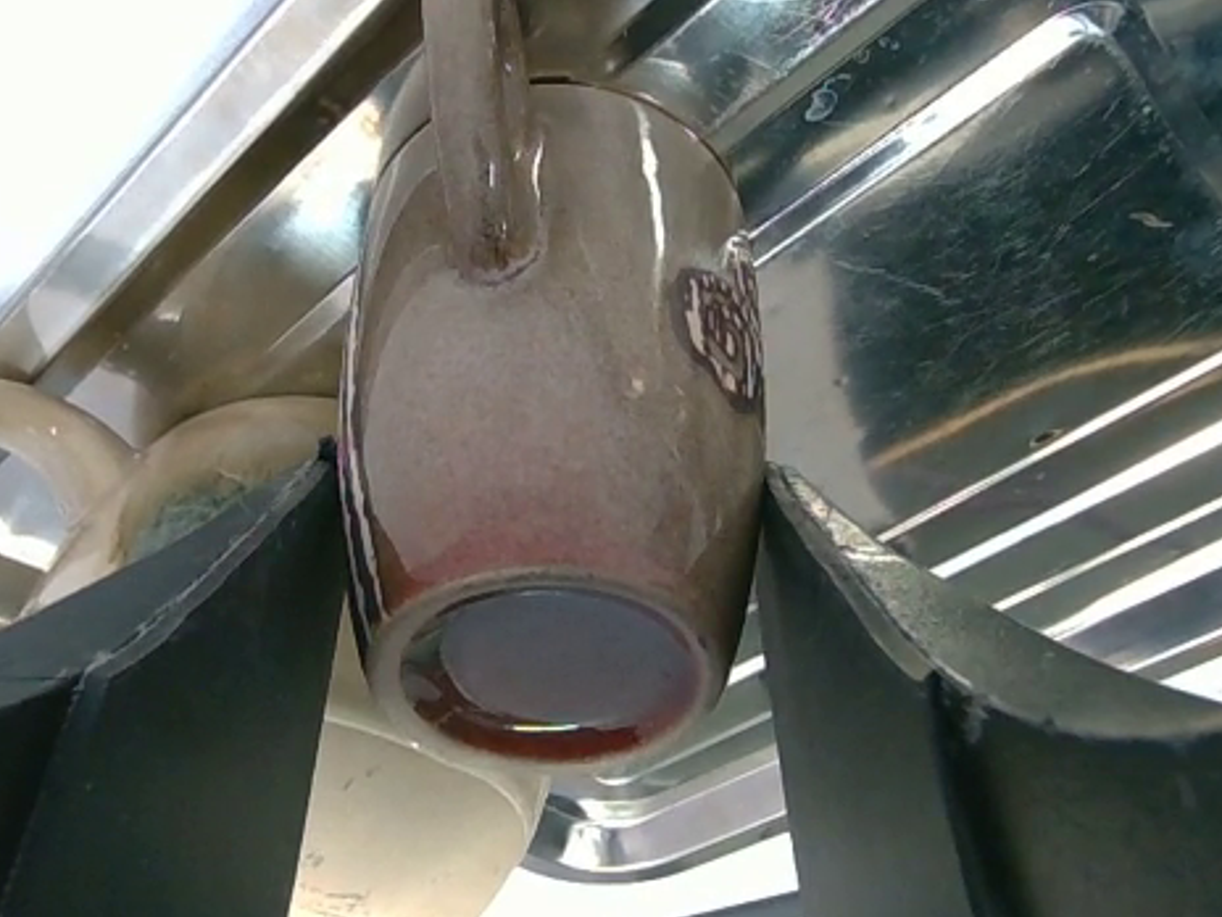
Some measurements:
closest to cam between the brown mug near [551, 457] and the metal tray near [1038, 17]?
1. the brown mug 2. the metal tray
1. the brown mug
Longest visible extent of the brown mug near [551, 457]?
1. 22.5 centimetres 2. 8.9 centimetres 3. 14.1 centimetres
2. 8.9 centimetres
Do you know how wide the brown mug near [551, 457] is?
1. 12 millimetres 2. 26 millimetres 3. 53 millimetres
3. 53 millimetres
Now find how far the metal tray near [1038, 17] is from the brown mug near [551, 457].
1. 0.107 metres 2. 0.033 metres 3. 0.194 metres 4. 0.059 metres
1. 0.107 metres
